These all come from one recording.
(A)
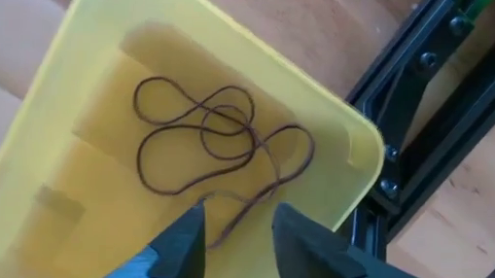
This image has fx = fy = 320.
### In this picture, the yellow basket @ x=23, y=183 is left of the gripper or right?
Left

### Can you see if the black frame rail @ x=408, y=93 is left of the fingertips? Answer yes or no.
No

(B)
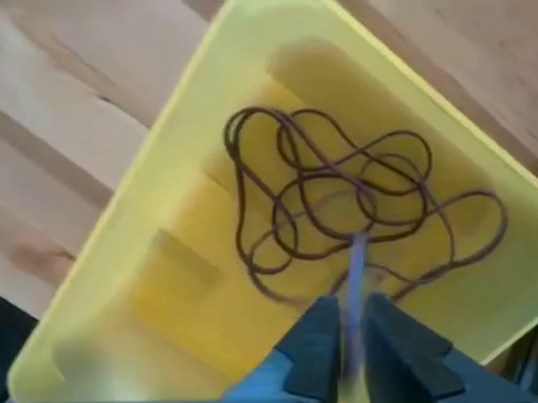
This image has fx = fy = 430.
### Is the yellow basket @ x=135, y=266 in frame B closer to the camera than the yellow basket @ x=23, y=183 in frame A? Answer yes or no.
No

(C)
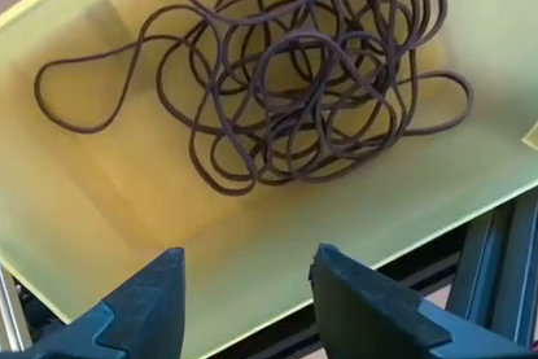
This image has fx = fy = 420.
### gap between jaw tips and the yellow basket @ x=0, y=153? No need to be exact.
About 105 mm

